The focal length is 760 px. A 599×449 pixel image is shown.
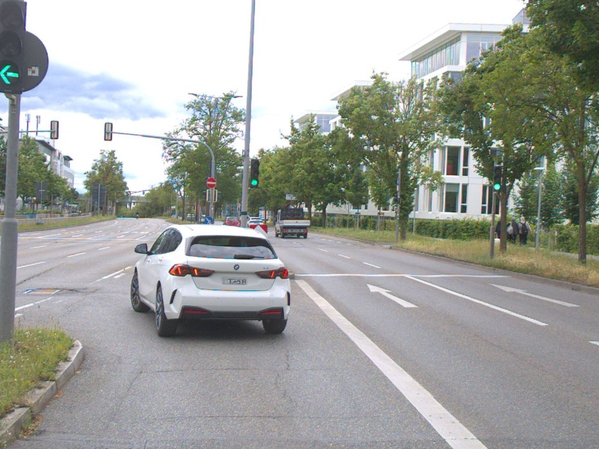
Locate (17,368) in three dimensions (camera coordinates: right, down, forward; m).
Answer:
(-2.53, 1.24, 6.78)

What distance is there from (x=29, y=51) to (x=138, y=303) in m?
7.24

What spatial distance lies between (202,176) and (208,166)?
70 cm

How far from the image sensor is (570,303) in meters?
15.4

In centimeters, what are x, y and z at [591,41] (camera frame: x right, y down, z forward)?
(642, -384, 1704)

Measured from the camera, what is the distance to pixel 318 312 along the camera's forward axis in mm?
13421

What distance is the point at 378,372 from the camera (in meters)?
8.13

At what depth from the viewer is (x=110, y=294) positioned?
16.0 m

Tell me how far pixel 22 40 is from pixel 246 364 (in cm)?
405

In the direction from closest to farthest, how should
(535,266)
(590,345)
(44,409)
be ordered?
(44,409) → (590,345) → (535,266)

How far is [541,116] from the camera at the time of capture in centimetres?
2565

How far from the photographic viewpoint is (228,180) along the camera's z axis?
1975 inches

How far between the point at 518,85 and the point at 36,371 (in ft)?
64.7

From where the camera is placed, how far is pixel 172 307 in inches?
377

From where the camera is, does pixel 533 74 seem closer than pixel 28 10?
No

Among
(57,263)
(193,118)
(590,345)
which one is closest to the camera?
(590,345)

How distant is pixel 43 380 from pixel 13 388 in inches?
20.2

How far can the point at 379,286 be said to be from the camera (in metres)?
18.4

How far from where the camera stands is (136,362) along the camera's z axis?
29.0 ft

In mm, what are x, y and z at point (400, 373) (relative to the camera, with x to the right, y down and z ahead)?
(1063, 1495, 8104)

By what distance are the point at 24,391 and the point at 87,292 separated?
10529mm

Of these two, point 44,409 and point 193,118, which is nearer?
point 44,409

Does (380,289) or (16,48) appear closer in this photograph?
(16,48)
